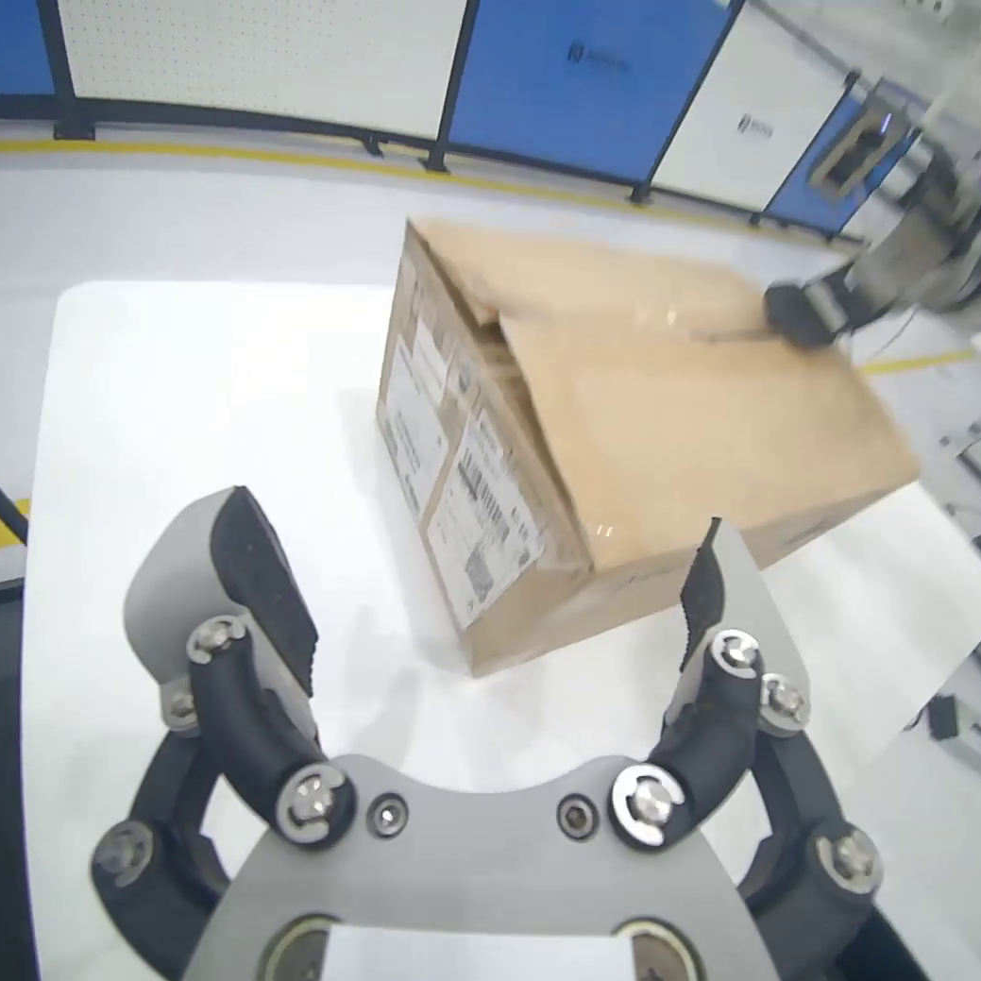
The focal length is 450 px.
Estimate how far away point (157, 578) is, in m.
0.081
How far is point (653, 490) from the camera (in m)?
0.194
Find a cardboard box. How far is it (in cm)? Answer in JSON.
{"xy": [575, 403], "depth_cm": 20.4}
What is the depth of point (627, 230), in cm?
252.9
